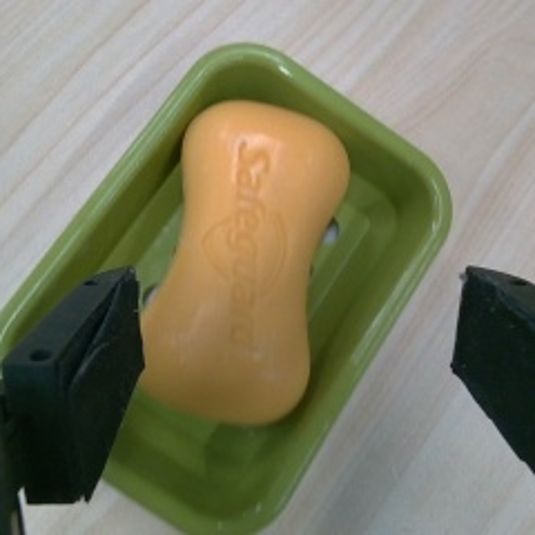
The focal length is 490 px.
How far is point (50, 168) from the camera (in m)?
0.167
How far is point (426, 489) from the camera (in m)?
0.172
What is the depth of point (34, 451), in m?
0.068
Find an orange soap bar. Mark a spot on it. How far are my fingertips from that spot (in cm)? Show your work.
Where the fingertips would meet: pixel (293, 299), depth: about 11.4 cm
Orange soap bar: pixel (253, 261), depth: about 12.9 cm
Forward = object depth - fingertip depth = 12.9 - 11.4 = 1.5 cm
Right of the fingertips: about -0.9 cm
Down from the fingertips: about -0.9 cm
Distance = sqrt(forward^2 + right^2 + down^2) = sqrt(1.5^2 + (-0.9)^2 + (-0.9)^2) = 2.0 cm
